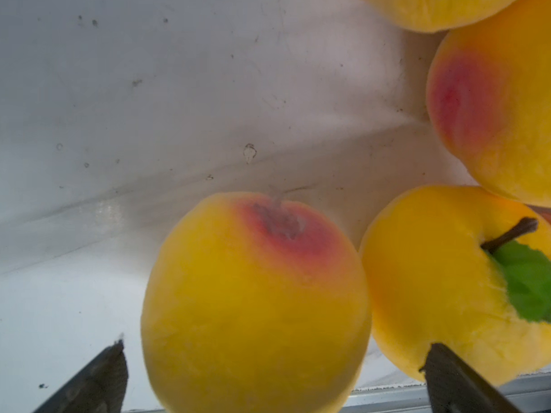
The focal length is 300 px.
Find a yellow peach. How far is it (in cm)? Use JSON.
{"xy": [256, 320], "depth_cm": 7.7}
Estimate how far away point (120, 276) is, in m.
0.132
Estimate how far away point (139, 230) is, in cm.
12.8
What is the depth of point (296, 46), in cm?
12.0
